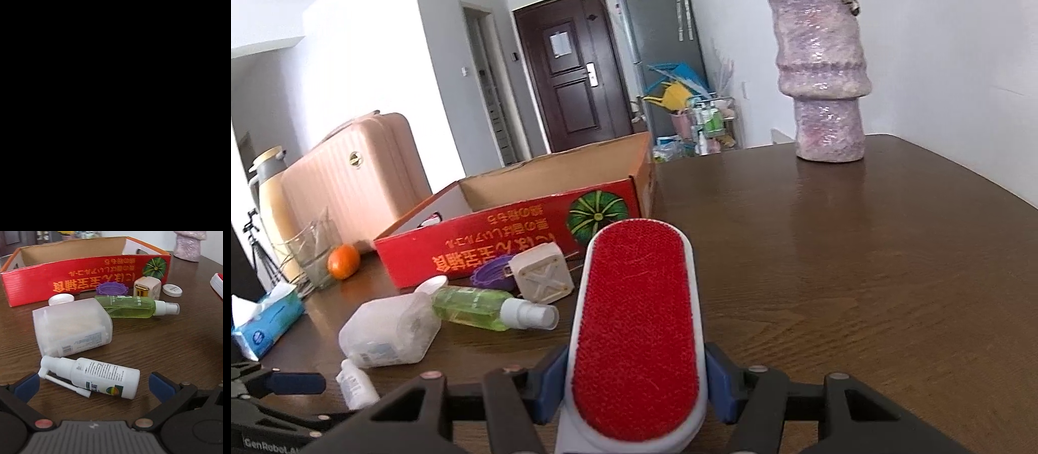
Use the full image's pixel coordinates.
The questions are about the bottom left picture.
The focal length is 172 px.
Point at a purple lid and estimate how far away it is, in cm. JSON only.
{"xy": [111, 289], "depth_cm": 28.4}
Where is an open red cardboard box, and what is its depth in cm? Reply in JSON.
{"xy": [86, 279], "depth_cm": 29.5}
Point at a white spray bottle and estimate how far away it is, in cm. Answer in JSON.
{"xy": [95, 377], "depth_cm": 14.5}
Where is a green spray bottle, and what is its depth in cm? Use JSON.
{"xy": [132, 305], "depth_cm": 23.2}
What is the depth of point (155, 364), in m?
0.185
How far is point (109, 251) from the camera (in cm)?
48.9
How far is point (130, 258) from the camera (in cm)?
28.6
